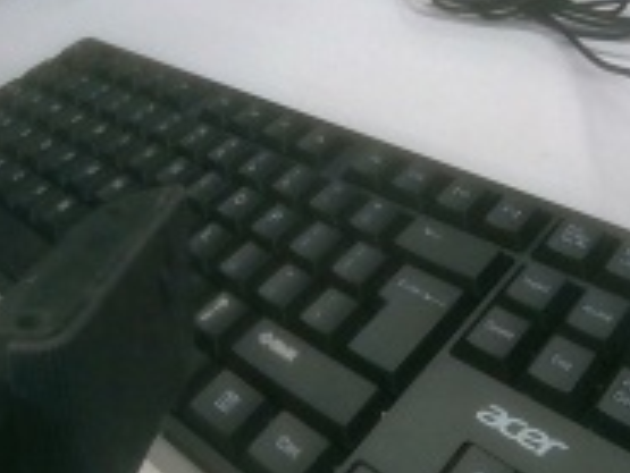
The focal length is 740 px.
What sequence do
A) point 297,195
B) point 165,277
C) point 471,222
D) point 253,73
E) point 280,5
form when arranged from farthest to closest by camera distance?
point 280,5
point 253,73
point 297,195
point 471,222
point 165,277

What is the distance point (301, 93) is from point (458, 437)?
0.670ft

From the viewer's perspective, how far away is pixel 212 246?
246mm

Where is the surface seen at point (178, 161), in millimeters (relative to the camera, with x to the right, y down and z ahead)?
(-51, -29, 285)

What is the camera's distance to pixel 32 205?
28.8cm

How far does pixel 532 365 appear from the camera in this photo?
0.188m

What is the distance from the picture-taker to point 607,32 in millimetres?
321

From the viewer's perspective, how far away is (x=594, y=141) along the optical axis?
277 mm

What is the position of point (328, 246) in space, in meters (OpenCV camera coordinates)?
(0.005, 0.003, 0.233)

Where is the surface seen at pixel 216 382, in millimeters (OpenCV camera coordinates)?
(-26, 39, 207)

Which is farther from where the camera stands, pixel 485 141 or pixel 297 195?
pixel 485 141

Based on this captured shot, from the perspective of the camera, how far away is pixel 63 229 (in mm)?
274

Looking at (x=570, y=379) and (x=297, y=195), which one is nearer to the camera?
(x=570, y=379)

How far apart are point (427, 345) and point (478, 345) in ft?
0.045

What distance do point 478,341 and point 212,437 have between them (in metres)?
0.073

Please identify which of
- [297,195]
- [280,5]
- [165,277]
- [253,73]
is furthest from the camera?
[280,5]

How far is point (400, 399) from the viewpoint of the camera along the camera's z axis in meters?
0.193

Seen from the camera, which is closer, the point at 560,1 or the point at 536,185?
the point at 536,185

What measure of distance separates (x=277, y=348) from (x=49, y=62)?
240 mm

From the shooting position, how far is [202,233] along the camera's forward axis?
0.825 ft

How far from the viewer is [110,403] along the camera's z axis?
0.077 meters

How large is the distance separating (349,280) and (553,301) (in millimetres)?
59

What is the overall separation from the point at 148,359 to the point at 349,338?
12.9cm
